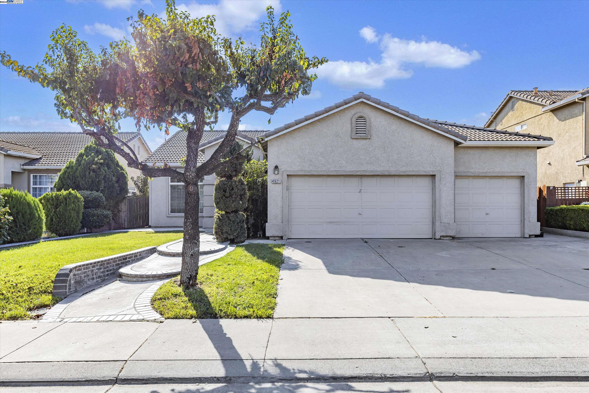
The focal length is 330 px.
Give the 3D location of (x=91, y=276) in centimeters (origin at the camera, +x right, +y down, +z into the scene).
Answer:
(-417, 165, 671)

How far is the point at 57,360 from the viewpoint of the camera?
357cm

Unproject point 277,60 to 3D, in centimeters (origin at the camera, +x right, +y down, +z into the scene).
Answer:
(-28, -230, 554)

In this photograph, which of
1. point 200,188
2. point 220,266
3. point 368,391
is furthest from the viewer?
point 200,188

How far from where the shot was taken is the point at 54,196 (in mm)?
13023

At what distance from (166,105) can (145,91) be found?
0.35 metres

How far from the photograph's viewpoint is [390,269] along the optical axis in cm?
736

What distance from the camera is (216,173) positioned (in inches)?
391

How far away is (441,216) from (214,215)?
833cm

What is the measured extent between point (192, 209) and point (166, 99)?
190 cm

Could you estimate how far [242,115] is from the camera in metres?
6.04

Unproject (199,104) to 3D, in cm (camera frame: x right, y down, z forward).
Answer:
(-151, -145, 520)

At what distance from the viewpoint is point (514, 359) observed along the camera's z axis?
3.44 m

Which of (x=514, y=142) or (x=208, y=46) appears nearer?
(x=208, y=46)

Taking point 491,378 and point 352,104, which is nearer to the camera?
point 491,378

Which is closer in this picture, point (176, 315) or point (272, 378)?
point (272, 378)

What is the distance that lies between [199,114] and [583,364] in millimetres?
5979

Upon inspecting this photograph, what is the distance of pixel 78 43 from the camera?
5164mm

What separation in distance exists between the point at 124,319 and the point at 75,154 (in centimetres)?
1927

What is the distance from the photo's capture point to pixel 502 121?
23.0 m

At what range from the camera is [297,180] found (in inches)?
464

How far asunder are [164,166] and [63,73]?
2056 mm

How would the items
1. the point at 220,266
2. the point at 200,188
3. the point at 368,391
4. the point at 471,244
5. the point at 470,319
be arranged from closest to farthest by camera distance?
the point at 368,391
the point at 470,319
the point at 220,266
the point at 471,244
the point at 200,188
